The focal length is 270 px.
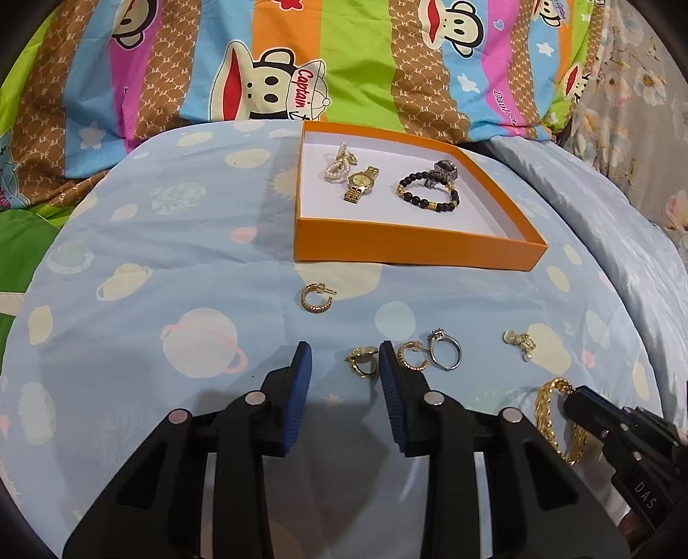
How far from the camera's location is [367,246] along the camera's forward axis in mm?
158

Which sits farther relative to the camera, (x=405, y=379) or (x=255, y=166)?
(x=255, y=166)

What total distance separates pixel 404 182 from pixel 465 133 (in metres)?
0.322

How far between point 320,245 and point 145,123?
0.470m

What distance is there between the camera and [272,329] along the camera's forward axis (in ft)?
0.433

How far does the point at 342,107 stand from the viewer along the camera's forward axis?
416 mm

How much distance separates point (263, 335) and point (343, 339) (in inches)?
1.62

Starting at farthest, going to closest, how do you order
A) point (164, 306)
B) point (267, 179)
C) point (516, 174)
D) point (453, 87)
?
point (453, 87) > point (516, 174) > point (267, 179) > point (164, 306)

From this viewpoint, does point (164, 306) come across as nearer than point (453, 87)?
Yes

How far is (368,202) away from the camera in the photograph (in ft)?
0.720

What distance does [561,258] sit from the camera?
233 mm

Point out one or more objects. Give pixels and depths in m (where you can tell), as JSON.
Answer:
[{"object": "pearl earring", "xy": [520, 342], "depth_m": 0.147}, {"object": "orange tray", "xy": [413, 245], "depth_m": 0.161}, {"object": "silver ring", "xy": [445, 353]}, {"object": "dark watch", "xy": [445, 170], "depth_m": 0.279}, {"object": "gold hoop earring", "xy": [318, 297]}, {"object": "black bead bracelet", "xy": [426, 194]}]

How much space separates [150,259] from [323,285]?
4.78 inches

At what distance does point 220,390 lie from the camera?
0.106m

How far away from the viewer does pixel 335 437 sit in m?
0.102

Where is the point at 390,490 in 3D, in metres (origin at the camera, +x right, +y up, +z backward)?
(0.020, -0.093, -0.087)

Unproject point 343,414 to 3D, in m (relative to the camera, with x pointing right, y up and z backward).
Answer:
(0.000, -0.062, -0.109)

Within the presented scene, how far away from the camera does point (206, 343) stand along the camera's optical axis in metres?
0.119
